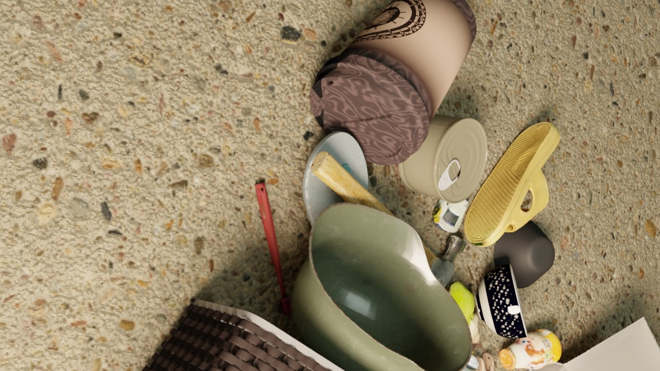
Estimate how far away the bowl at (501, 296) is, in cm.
99.1
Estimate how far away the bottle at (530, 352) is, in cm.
104.1
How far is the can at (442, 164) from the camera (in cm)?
91.9
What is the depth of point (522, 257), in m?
1.02
